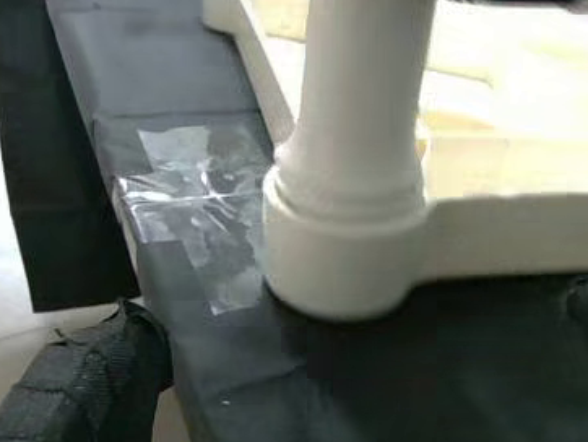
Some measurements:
Question: If I'm looking through this camera, how far away is point (x=304, y=337)? In m, please.
Answer: It's roughly 0.215 metres from the lens.

Question: What's the length of the vector from point (x=138, y=153) to point (x=44, y=187)? In m, please.
Answer: Best guess: 0.596 metres.

Question: How far away from the viewer does point (x=263, y=392) sit? In m, please.
Answer: Approximately 0.193 metres.

Question: From the camera's point of view, which is nearer: point (x=138, y=153) or point (x=501, y=385)?
Answer: point (x=501, y=385)

Question: Between point (x=137, y=377) and point (x=17, y=78), which is nearer the lens?
Answer: Point (x=137, y=377) is the nearer one.

Question: In this picture, how far from the camera is point (x=44, y=187)? In m, please.
Answer: Depth: 0.865 metres.

Question: Distance of point (x=304, y=337) relative to point (x=263, y=392)? In m, please.
Answer: About 0.028 metres.

